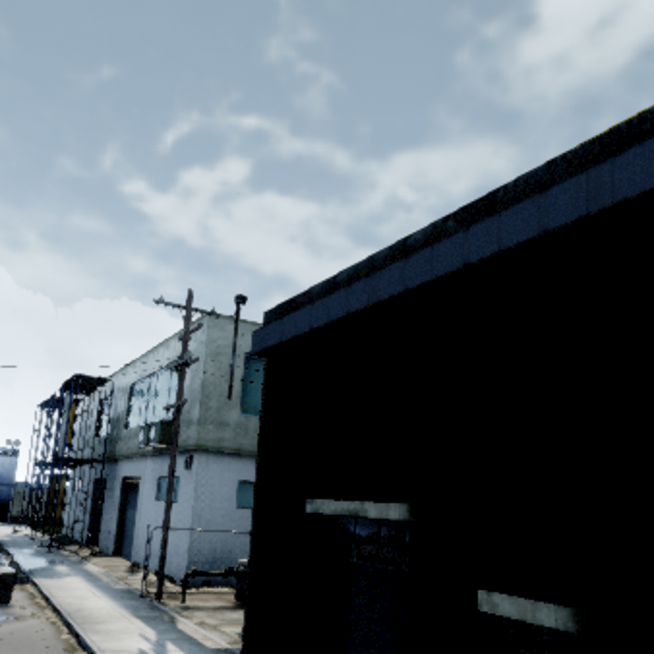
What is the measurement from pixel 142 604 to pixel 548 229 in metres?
16.1

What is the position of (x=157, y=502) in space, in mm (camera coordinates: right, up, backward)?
(-7089, -7338, -24499)

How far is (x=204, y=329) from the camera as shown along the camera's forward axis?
23.1m

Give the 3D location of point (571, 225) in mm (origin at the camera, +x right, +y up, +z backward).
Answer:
(1944, 778, -5343)

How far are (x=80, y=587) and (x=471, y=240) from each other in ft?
60.2

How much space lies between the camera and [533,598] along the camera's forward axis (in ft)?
20.8

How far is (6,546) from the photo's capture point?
1157 inches

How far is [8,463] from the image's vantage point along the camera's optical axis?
158ft

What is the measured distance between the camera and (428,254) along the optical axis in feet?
22.2

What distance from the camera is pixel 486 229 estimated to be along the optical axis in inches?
241

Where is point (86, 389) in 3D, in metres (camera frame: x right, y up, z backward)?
(-13.75, -3.67, -33.78)

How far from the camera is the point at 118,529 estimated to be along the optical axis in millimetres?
29469

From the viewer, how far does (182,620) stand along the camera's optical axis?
1514cm

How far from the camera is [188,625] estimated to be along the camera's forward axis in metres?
14.5
